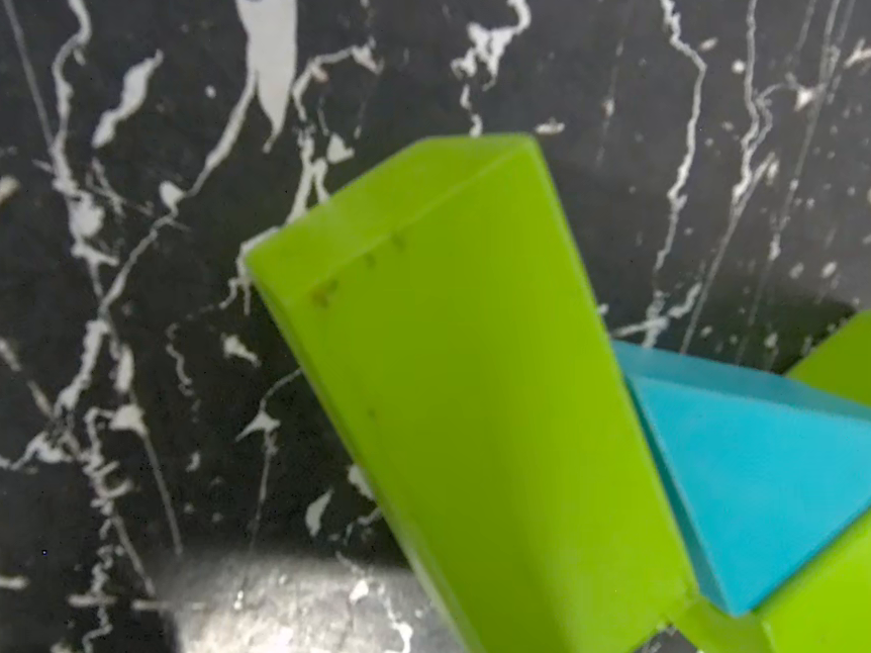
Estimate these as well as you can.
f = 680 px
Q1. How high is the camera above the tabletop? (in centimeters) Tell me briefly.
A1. The camera is 8.5 centimetres above the tabletop.

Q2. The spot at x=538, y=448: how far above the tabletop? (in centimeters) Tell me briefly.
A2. Measured up from the tabletop, the spot at x=538, y=448 is at 2.8 centimetres.

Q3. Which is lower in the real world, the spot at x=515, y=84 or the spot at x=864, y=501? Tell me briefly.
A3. The one that's lower is the spot at x=515, y=84.

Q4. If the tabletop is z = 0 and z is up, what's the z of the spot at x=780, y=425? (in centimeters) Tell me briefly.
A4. Measured up from the tabletop, the spot at x=780, y=425 is at 2.6 centimetres.

